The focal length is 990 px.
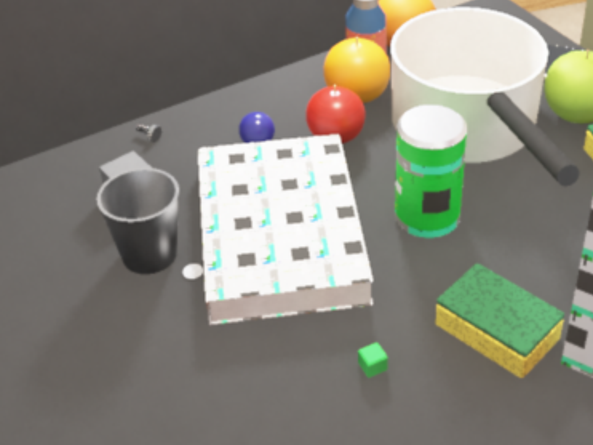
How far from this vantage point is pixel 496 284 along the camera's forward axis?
892 millimetres

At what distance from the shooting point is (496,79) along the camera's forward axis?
117.2 cm

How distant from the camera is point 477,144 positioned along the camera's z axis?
41.49 inches

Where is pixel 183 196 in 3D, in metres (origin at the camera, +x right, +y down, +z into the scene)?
(-0.119, -0.028, 1.052)

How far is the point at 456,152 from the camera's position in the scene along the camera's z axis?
91.8cm

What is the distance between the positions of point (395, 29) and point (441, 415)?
1.755 ft

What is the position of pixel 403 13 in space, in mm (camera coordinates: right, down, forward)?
(130, -253, 1185)

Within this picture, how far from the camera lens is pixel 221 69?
5.073ft

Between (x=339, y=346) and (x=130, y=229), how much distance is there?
218 millimetres

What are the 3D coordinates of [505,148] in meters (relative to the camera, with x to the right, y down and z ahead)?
(0.228, -0.081, 1.068)

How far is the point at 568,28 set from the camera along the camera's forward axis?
7.856ft

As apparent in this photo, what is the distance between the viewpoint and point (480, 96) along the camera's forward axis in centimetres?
100.9

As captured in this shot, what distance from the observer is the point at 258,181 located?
1015mm

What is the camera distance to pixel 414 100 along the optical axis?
104.8 cm

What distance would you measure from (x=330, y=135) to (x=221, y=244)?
0.199 metres
